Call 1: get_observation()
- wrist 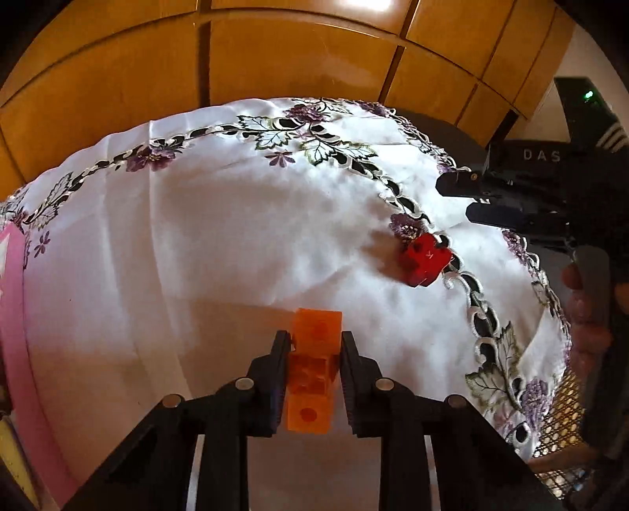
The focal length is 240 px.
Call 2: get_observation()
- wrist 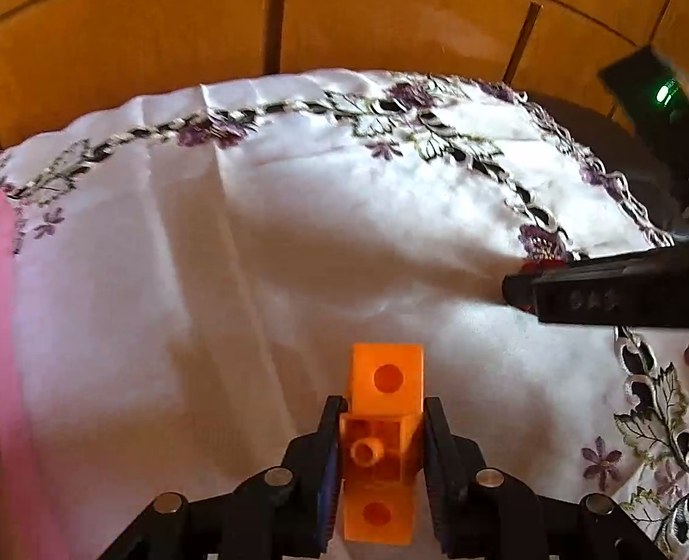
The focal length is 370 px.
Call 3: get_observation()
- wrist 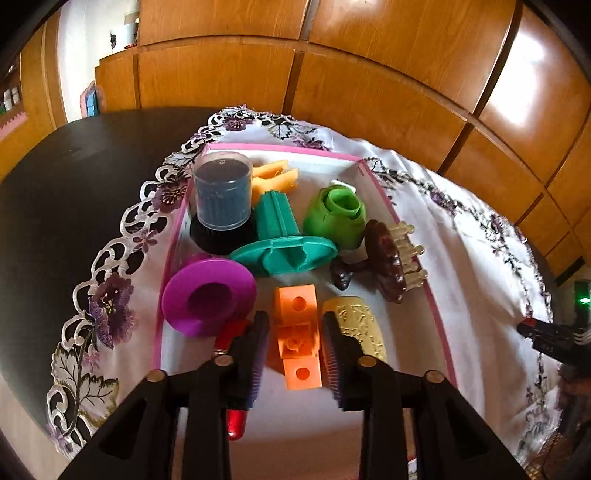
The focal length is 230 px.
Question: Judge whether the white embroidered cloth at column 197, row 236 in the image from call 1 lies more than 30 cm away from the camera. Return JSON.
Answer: {"estimate": false}

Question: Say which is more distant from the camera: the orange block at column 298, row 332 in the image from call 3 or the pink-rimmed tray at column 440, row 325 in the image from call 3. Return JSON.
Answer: {"estimate": "pink-rimmed tray"}

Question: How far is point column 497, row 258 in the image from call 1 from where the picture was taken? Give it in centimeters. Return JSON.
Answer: {"estimate_cm": 21.6}

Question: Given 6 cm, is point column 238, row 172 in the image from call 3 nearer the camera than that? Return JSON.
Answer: {"estimate": false}

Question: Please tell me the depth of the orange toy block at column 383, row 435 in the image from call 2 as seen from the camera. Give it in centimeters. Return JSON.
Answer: {"estimate_cm": 10.2}

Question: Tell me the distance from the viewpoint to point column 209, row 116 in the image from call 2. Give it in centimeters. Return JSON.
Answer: {"estimate_cm": 29.2}

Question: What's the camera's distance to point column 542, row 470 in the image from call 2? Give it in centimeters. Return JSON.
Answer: {"estimate_cm": 13.7}

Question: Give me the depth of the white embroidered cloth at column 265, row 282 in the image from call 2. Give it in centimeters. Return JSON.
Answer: {"estimate_cm": 18.9}

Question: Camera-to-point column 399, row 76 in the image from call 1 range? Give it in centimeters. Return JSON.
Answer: {"estimate_cm": 38.8}

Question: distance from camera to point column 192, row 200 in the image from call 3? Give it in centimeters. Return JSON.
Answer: {"estimate_cm": 18.1}

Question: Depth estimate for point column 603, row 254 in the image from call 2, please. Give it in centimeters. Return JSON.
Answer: {"estimate_cm": 24.4}

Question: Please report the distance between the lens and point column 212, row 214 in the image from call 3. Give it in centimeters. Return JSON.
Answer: {"estimate_cm": 15.2}

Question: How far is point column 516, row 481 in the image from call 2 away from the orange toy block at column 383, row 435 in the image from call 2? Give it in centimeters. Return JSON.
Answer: {"estimate_cm": 4.5}

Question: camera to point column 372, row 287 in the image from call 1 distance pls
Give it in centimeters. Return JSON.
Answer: {"estimate_cm": 16.7}

